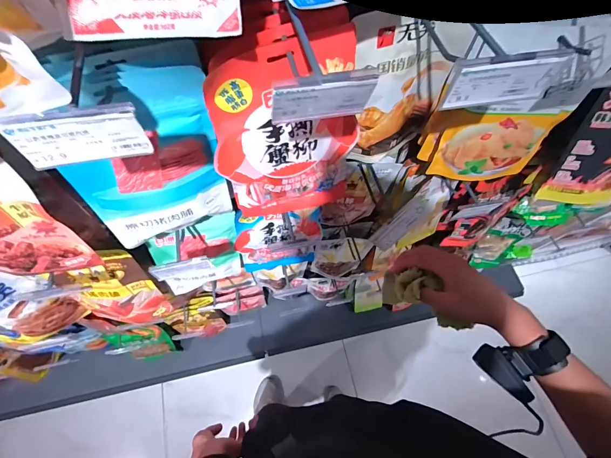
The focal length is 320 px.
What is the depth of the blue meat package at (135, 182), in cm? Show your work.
Edges: (96, 53), (139, 246)
True size: about 23.9 cm
Apparent size = sqrt((139 - 96)^2 + (246 - 53)^2) = 198 px
Depth = focal length * true size / apparent size = 320 * 23.9 / 198 = 38.6 cm
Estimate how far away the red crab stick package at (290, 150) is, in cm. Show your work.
Edges: (284, 23), (282, 213)
True size: about 25.0 cm
Apparent size = sqrt((284 - 282)^2 + (213 - 23)^2) = 190 px
Depth = focal length * true size / apparent size = 320 * 25.0 / 190 = 42.1 cm
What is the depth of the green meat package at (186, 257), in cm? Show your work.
Edges: (148, 270), (235, 239)
True size: about 19.0 cm
Apparent size = sqrt((235 - 148)^2 + (270 - 239)^2) = 92 px
Depth = focal length * true size / apparent size = 320 * 19.0 / 92 = 66.1 cm
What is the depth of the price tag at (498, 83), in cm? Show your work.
Edges: (438, 109), (573, 53)
True size: about 12.7 cm
Apparent size = sqrt((573 - 438)^2 + (109 - 53)^2) = 146 px
Depth = focal length * true size / apparent size = 320 * 12.7 / 146 = 27.8 cm
